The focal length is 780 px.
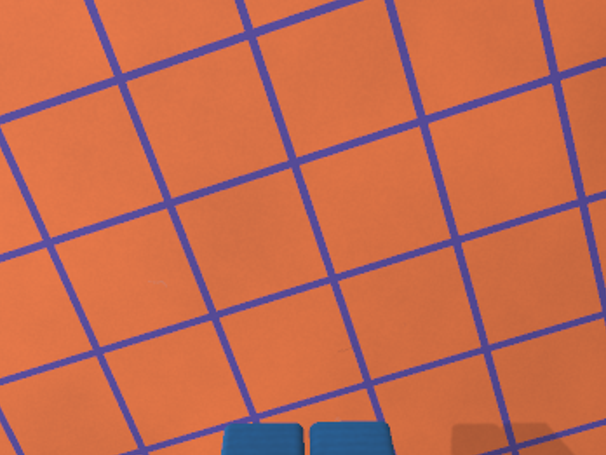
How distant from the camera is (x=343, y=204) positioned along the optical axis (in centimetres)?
19.1

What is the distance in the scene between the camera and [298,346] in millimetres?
204

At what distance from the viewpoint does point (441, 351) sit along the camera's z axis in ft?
0.678

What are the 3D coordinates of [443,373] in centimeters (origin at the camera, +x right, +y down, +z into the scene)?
(3.7, 3.9, 20.9)

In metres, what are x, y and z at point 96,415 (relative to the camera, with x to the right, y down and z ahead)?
(-0.056, 0.051, 0.209)

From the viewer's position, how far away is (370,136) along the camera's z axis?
0.609 feet

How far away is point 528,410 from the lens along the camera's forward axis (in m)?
0.214

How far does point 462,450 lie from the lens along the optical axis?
0.714 feet

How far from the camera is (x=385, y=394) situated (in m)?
0.210

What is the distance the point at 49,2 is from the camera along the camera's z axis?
171mm

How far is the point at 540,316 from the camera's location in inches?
8.05
